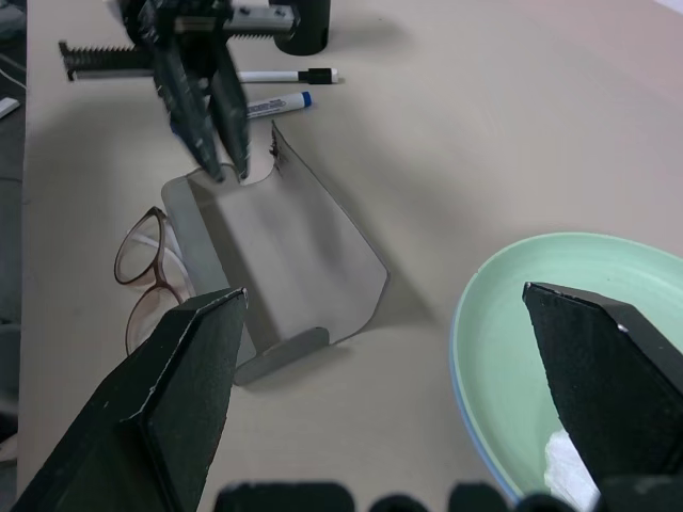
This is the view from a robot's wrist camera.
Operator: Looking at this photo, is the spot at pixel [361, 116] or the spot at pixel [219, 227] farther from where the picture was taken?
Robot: The spot at pixel [361, 116].
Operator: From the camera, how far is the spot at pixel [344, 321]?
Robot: 24.7 cm.
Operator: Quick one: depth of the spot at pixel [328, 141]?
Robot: 34.3 cm.
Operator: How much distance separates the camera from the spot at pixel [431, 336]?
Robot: 24.5 cm.
